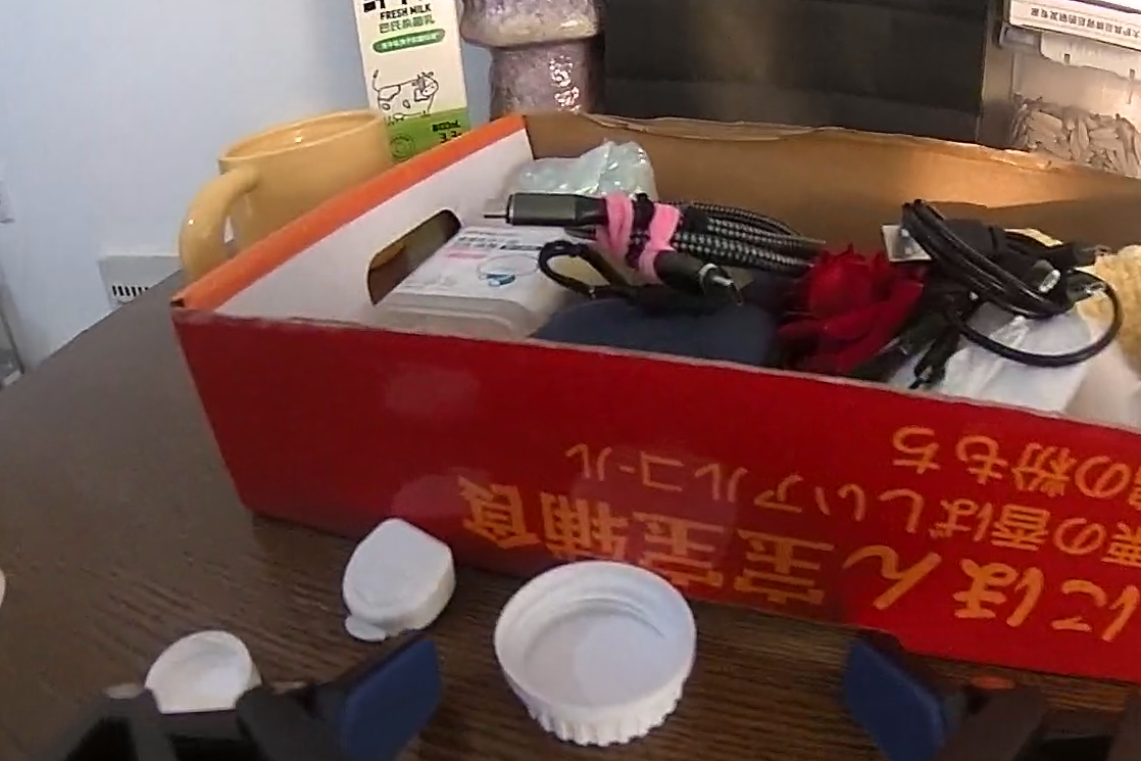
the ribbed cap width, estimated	1.6 inches.
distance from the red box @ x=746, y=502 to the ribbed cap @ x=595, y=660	1.8 inches.
